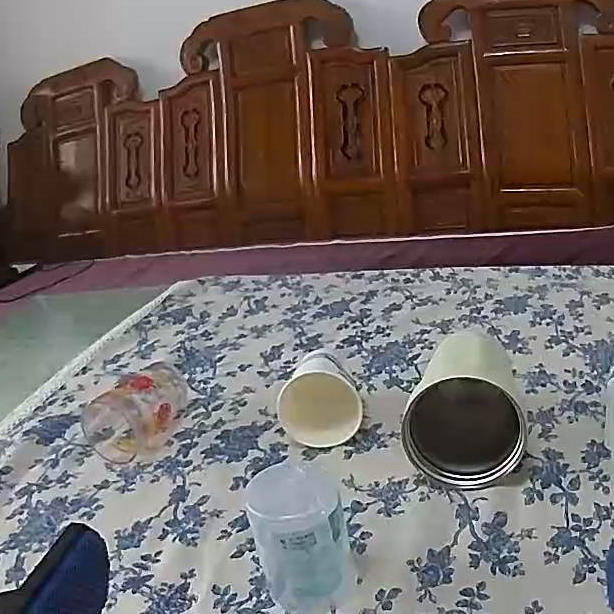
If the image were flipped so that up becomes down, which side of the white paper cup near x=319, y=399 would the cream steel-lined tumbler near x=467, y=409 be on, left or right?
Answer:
Right
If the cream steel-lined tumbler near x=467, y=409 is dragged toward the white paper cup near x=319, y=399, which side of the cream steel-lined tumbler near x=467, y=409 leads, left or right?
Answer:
Left
